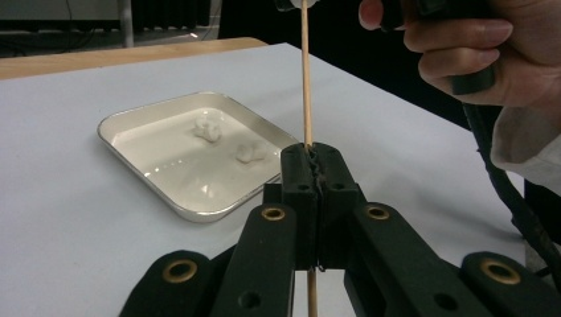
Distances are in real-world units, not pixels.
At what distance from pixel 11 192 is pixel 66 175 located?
0.03 metres

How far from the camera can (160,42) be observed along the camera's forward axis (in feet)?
6.61

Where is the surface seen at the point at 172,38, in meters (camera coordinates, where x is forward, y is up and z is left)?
(2.133, 0.897, 0.806)

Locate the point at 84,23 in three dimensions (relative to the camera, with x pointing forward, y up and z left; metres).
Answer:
(1.488, 0.711, 1.028)

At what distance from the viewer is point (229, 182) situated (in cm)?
25.7

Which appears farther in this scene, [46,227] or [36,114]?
[36,114]

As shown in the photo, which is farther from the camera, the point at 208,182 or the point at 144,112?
the point at 144,112

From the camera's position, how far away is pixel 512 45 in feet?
0.55

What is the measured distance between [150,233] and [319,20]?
998 mm

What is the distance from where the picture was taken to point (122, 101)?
31.9cm

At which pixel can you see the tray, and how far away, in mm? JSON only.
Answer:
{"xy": [131, 141], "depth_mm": 267}

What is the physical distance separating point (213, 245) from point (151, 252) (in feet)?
0.14

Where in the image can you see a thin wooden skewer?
(304, 79)

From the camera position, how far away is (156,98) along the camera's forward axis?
34.1 cm

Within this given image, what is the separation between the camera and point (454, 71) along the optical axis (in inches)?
6.71

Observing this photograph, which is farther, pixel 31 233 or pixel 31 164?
pixel 31 164

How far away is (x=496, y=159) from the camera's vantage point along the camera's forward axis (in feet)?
0.76

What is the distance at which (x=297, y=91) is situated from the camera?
453mm

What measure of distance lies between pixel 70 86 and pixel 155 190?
0.667 feet
